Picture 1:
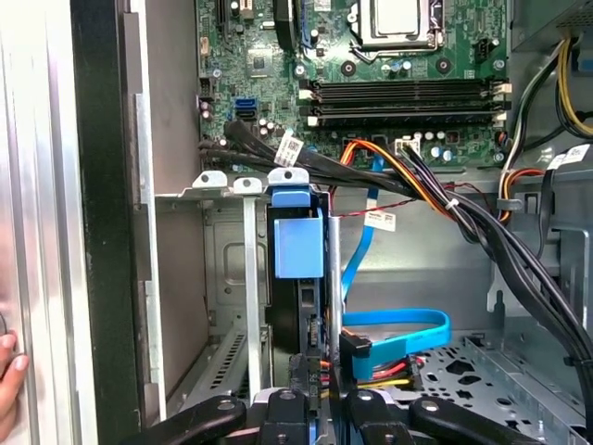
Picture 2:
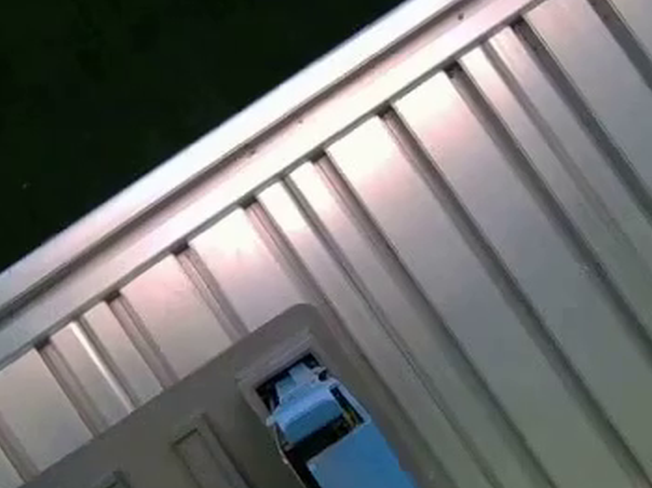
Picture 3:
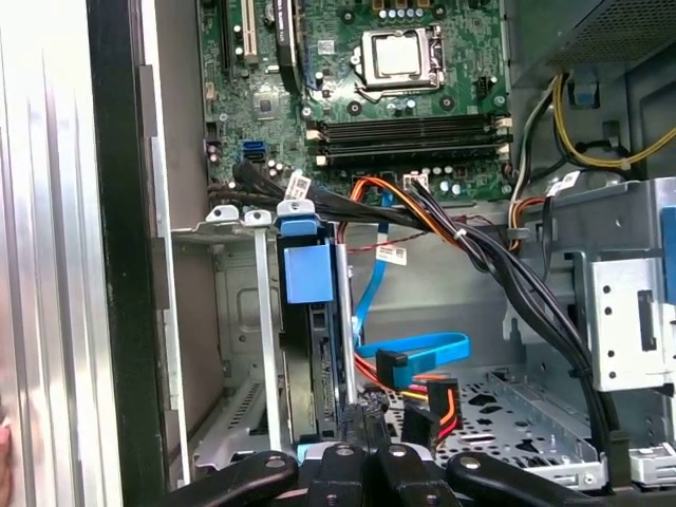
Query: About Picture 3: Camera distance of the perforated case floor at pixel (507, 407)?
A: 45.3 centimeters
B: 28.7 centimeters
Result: B
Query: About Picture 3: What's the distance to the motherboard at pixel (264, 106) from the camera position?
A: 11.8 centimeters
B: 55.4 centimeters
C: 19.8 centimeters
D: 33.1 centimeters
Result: D
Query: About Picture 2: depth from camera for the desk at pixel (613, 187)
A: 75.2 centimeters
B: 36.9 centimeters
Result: B
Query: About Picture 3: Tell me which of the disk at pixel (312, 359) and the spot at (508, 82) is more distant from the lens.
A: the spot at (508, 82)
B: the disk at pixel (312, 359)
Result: A
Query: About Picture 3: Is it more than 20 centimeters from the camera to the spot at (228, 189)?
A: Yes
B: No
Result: A
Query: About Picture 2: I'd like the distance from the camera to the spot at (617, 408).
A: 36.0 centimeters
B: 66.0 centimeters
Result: A
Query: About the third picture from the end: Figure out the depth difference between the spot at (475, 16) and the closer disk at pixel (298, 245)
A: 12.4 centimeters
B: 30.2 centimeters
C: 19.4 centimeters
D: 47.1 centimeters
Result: A
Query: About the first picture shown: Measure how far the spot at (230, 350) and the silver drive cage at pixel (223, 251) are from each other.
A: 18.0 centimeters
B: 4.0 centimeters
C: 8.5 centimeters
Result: C
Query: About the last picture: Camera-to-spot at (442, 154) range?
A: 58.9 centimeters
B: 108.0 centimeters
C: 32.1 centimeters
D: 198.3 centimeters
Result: C
